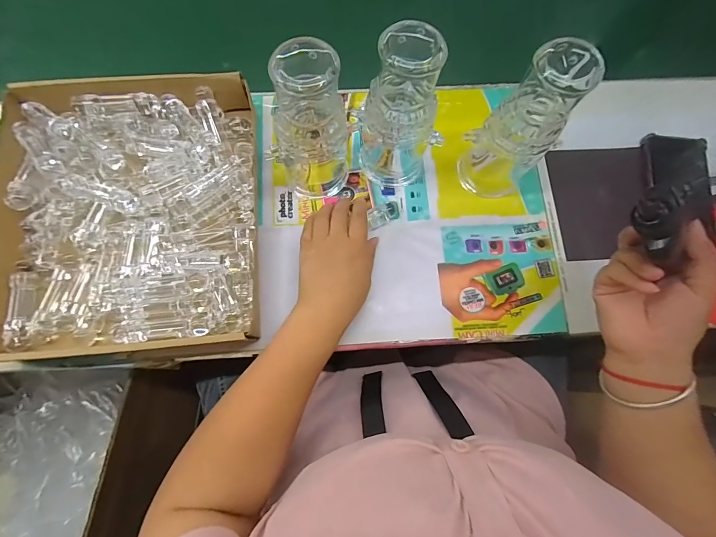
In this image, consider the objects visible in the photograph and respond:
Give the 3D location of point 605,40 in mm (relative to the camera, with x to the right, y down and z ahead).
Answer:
(583, -537, 837)

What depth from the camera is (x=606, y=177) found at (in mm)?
452

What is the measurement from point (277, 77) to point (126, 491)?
21.98 inches

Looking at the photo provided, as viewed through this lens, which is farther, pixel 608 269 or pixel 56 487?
pixel 56 487

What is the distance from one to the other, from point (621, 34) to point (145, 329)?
112.4 centimetres

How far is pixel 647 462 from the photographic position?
314 mm

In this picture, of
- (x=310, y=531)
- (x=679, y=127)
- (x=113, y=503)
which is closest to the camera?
(x=310, y=531)

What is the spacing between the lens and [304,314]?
0.358 metres

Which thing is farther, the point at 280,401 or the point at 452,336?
the point at 452,336

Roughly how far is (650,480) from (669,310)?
0.514 ft

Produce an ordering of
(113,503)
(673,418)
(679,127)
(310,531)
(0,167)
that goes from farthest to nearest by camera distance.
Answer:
(679,127), (113,503), (0,167), (673,418), (310,531)

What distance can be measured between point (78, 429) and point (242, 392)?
0.352 metres

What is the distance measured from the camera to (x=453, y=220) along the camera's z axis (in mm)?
431

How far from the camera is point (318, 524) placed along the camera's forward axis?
219 millimetres

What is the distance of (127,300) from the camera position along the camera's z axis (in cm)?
35.2

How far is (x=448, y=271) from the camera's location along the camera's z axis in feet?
1.363

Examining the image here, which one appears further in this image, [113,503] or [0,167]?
[113,503]

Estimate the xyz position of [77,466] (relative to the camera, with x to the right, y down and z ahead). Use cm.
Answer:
(-38.6, 27.3, 48.9)

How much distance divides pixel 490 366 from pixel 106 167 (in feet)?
1.818

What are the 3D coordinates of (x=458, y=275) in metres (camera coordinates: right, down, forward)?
(0.117, 0.009, 0.414)

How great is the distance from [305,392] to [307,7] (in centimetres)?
76.4

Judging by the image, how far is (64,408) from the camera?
42.8cm

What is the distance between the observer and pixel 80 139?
1.335 feet
